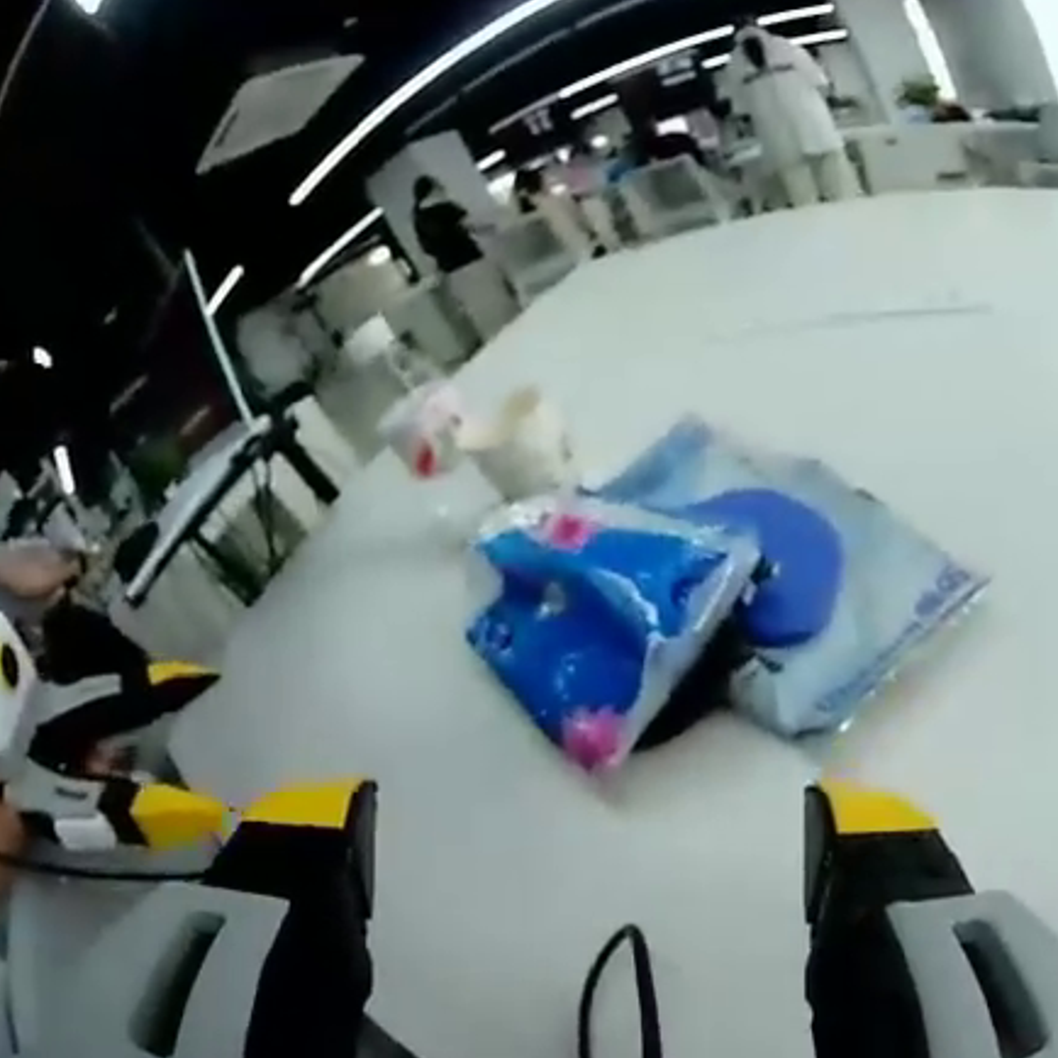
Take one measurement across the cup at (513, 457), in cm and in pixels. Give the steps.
Physical size: about 5.9 cm
Edge pixels: (484, 476), (564, 425)
Apparent size = sqrt((564 - 484)^2 + (476 - 425)^2) = 95 px
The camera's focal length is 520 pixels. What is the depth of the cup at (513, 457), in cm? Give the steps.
Depth = focal length * physical size / apparent size = 520 * 5.9 / 95 = 32.3 cm
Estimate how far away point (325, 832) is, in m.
0.070
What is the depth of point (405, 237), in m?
3.784
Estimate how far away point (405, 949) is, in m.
0.169
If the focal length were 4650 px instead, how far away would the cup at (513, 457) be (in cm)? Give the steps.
Depth = focal length * physical size / apparent size = 4650 * 5.9 / 95 = 288.8 cm
